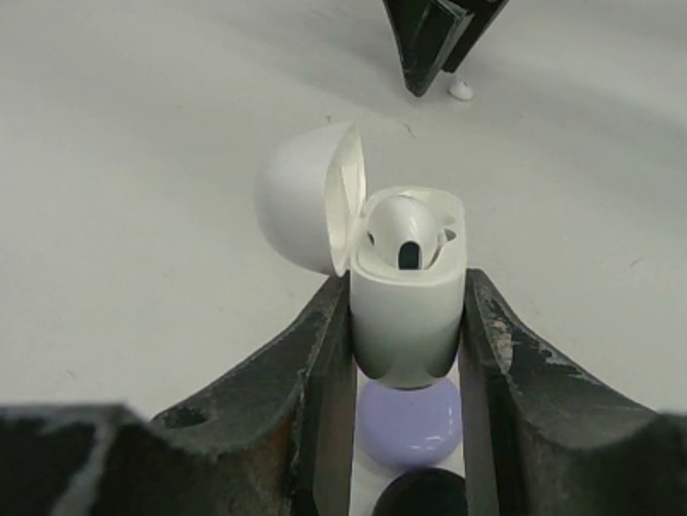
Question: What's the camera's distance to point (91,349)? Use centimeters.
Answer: The estimated depth of point (91,349) from the camera is 34.7 centimeters.

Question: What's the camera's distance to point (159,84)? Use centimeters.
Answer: The estimated depth of point (159,84) from the camera is 50.1 centimeters.

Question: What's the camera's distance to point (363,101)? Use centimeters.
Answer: The estimated depth of point (363,101) from the camera is 48.4 centimeters.

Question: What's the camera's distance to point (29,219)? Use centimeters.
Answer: The estimated depth of point (29,219) from the camera is 40.9 centimeters.

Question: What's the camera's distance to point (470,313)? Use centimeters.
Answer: The estimated depth of point (470,313) from the camera is 11.7 centimeters.

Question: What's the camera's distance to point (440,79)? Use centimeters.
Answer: The estimated depth of point (440,79) from the camera is 50.2 centimeters.

